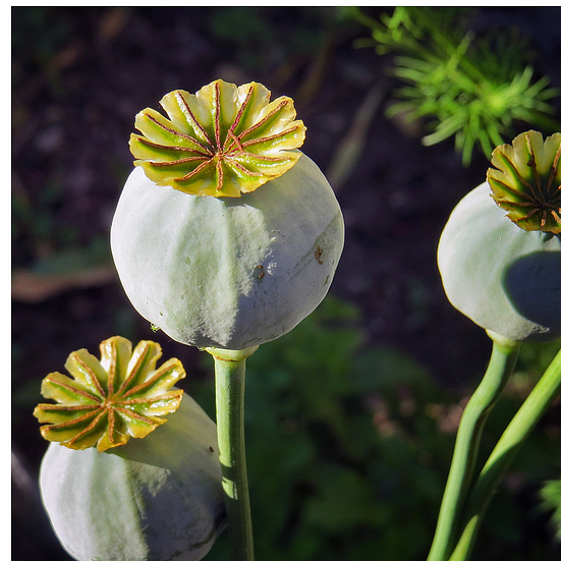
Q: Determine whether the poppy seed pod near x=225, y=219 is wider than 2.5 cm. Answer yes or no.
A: Yes.
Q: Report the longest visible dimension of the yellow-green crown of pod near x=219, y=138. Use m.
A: Estimated 0.032 m.
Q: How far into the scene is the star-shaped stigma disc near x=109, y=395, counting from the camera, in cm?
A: Roughly 23.2 cm.
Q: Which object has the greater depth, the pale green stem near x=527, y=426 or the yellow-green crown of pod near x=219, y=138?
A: The more distant is the pale green stem.
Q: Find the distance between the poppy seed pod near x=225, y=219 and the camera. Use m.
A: 0.195 m or so.
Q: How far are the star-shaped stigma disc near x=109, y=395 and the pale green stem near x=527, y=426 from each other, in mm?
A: Roughly 93 mm in a straight line.
